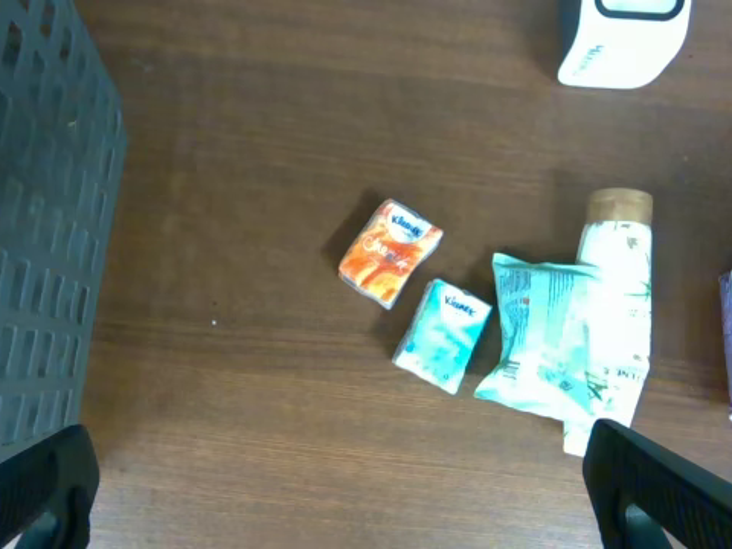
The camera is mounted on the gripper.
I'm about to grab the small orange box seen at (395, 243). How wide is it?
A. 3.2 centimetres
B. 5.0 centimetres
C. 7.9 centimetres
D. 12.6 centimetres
B. 5.0 centimetres

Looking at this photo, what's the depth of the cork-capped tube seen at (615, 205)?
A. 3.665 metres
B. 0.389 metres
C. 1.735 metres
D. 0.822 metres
B. 0.389 metres

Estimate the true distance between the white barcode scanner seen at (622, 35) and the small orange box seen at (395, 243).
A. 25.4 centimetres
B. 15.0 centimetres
A. 25.4 centimetres

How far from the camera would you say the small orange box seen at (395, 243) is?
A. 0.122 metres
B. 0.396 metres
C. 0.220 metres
B. 0.396 metres

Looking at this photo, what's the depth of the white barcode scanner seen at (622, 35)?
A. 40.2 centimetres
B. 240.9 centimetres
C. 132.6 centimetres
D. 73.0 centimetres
A. 40.2 centimetres

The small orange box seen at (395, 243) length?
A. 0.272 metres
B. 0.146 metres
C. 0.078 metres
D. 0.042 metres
C. 0.078 metres

